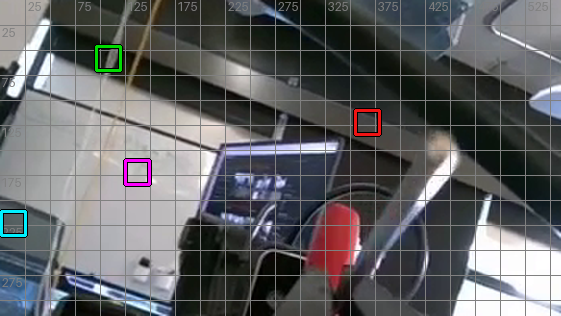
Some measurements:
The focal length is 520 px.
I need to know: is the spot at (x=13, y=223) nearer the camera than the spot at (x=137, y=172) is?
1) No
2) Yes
2) Yes
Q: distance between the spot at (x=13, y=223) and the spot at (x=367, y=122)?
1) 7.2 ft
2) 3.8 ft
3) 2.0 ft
1) 7.2 ft
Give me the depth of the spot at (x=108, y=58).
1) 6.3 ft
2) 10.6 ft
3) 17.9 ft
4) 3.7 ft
2) 10.6 ft
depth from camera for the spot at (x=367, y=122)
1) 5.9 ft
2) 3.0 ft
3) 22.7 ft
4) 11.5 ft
4) 11.5 ft
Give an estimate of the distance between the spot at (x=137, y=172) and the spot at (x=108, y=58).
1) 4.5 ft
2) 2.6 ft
2) 2.6 ft
